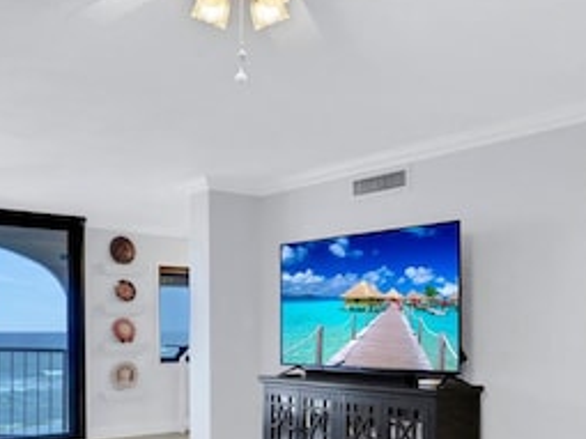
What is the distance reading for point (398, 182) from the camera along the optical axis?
469cm

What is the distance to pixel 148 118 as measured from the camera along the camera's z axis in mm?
3911

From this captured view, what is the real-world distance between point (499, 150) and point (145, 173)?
2.46 meters

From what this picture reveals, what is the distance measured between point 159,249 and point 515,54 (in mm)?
5502

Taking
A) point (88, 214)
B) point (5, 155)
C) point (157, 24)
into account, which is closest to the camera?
point (157, 24)

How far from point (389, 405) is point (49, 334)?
433 centimetres

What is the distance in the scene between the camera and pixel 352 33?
2.85 metres

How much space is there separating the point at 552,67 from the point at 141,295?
214 inches

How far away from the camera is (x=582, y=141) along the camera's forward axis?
3.81 metres

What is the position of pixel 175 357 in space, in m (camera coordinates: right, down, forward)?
(-1.34, 1.58, 7.91)

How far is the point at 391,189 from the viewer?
4.74m

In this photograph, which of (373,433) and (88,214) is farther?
(88,214)

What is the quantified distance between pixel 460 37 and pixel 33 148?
2782 millimetres

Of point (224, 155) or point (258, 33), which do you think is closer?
point (258, 33)

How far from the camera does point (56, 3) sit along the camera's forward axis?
257 centimetres

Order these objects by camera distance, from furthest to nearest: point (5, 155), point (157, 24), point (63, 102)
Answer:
point (5, 155), point (63, 102), point (157, 24)

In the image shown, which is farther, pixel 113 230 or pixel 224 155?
pixel 113 230

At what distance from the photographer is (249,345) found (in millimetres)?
5482

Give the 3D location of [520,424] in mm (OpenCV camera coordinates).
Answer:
(1260, 1140, 3863)

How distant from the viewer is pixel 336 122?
405cm

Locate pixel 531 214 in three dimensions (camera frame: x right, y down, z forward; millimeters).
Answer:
(1304, -7, 3989)

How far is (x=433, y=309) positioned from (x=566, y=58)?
157 cm

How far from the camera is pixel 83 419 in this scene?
6.90 meters
